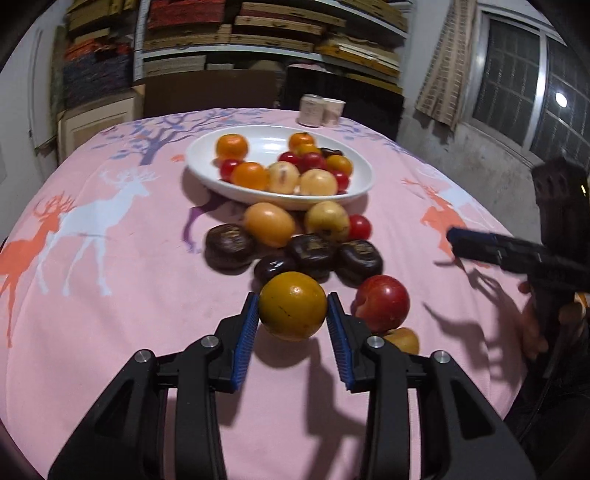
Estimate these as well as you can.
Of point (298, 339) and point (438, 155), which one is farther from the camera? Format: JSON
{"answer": "point (438, 155)"}
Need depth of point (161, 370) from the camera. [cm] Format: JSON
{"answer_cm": 6.3}
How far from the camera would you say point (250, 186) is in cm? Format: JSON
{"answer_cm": 22.4}
